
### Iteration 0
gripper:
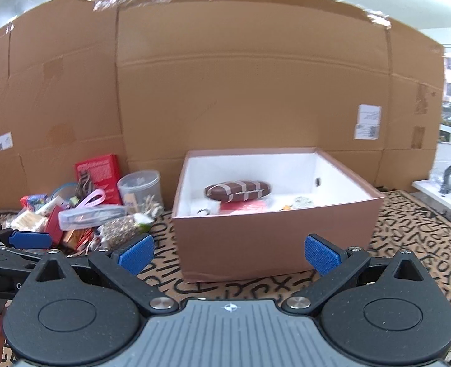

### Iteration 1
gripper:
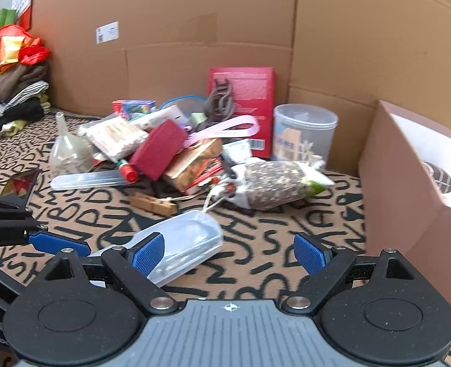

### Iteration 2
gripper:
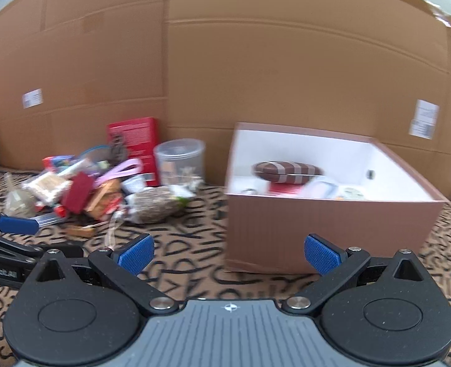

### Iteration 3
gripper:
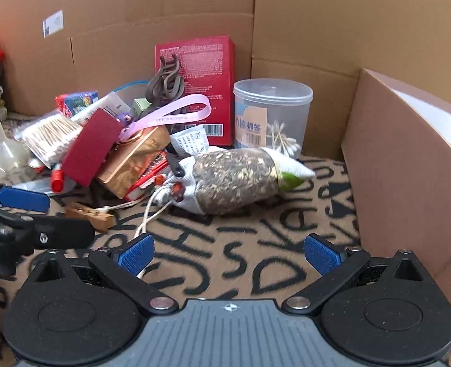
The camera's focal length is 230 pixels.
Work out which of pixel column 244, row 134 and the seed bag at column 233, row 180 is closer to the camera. seed bag at column 233, row 180
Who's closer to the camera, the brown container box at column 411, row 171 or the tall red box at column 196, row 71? brown container box
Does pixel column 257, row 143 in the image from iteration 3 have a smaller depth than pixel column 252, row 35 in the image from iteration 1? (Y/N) Y
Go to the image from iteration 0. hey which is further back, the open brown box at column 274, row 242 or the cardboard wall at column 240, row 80 cardboard wall
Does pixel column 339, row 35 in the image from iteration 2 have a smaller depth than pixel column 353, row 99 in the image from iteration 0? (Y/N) Y
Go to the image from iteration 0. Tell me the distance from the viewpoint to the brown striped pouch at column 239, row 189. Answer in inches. 17.5
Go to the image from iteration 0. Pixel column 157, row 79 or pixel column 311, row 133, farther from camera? pixel column 311, row 133
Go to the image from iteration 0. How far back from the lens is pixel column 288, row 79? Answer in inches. 17.8
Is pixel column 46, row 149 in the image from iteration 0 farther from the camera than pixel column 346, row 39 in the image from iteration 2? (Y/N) Y
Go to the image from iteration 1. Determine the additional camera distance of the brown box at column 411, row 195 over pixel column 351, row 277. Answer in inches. 2.3
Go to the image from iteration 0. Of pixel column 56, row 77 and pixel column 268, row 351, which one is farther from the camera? pixel column 56, row 77
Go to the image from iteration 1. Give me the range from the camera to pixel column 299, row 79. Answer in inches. 12.9
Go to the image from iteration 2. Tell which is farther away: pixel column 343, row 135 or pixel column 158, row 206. pixel column 343, row 135
